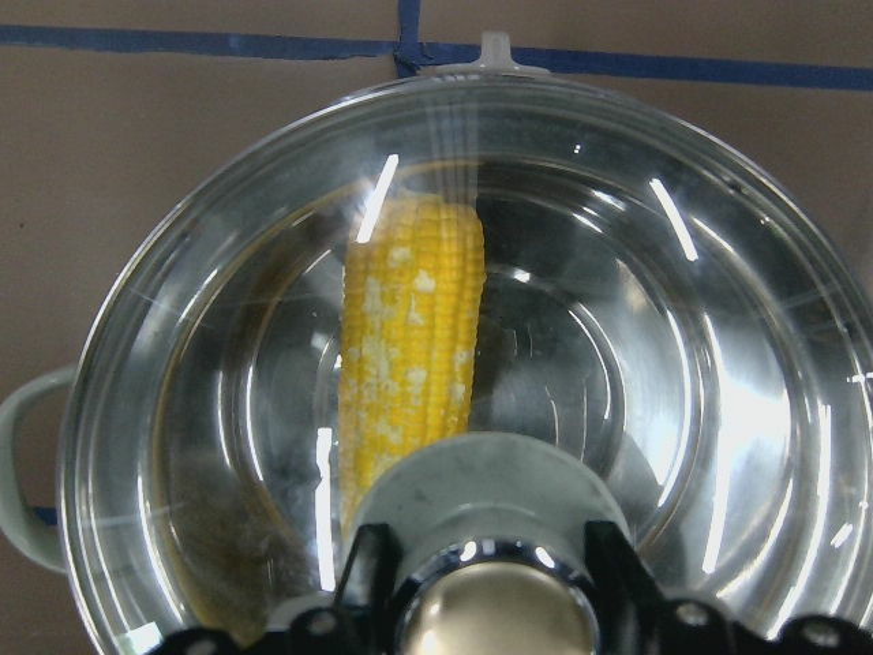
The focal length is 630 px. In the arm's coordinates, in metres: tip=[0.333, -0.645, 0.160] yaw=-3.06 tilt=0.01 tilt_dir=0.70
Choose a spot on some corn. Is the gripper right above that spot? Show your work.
Corn: pixel (413, 283)
Where the gripper would land: (485, 555)
Gap right in the image ≈ -0.019 m
Gap up in the image ≈ 0.066 m
Image right, in the arm's axes = (cos(yaw), sin(yaw)) = (cos(-3.06), sin(-3.06)) = (-0.997, -0.082)
Image up, in the arm's axes = (-sin(yaw), cos(yaw)) = (0.082, -0.997)
Move = gap right × image right + gap up × image up = -0.019 × (-0.997, -0.082) + 0.066 × (0.082, -0.997) = (0.024, -0.064) m
Target = tip + move = (0.333, -0.645) + (0.024, -0.064) = (0.357, -0.709) m
Length of the move = √(0.024² + (-0.064)²) = 0.068 m
Lined up (within 0.02 m)? 0.068 ≥ 0.02, so no
